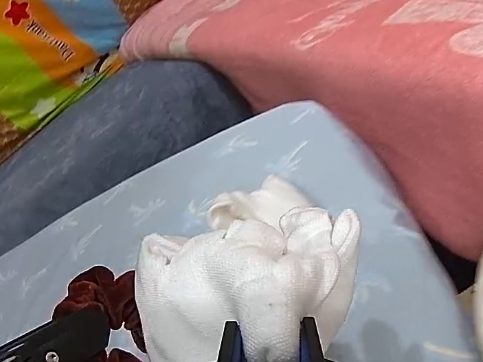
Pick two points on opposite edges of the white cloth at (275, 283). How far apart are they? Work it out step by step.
Real span ≈ 7.5 cm
Edges: (134, 289), (355, 280)
Apparent span = √((355 - 134)² + (289 - 280)²) = 221 px
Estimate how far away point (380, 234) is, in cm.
30.8
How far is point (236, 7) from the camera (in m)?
0.731
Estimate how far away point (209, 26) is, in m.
0.709
